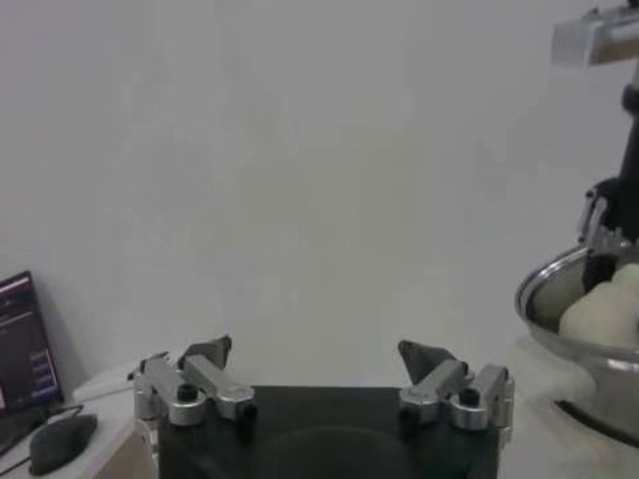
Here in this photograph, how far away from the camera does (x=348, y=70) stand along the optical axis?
694 mm

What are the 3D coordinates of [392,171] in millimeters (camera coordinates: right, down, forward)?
(116, -109, 700)

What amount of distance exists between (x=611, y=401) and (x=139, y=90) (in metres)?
0.772

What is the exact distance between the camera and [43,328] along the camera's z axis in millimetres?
768

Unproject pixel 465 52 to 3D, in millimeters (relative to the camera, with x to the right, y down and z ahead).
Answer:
(222, -285, 670)

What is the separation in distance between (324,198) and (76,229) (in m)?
0.466

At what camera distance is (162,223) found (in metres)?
0.751

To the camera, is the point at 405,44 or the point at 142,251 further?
the point at 142,251

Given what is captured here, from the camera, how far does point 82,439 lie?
51.2 centimetres

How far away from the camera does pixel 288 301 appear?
73.6cm

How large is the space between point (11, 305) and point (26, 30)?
50.9cm

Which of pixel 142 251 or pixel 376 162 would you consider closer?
pixel 376 162

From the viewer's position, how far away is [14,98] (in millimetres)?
768

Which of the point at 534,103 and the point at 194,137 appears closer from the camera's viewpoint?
the point at 534,103

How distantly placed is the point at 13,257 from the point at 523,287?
869 mm

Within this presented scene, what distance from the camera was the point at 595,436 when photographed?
0.319 meters

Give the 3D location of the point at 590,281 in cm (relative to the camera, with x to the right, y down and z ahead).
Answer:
(24.2, 3.8, 39.5)

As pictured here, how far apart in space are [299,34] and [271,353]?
0.536 m

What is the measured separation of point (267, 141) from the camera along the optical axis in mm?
719

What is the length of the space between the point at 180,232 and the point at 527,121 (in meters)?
0.592

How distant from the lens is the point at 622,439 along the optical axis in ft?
0.979
